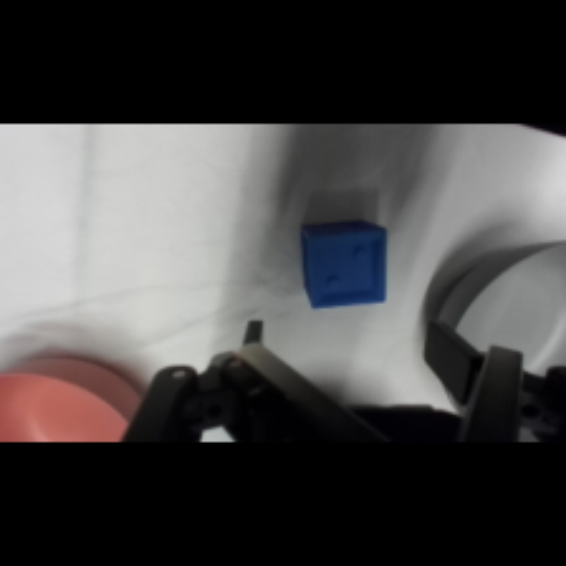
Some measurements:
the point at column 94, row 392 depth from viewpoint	23.3 cm.
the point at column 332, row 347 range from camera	29.2 cm.
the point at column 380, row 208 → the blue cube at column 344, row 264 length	7.3 cm.
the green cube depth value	Not in frame.
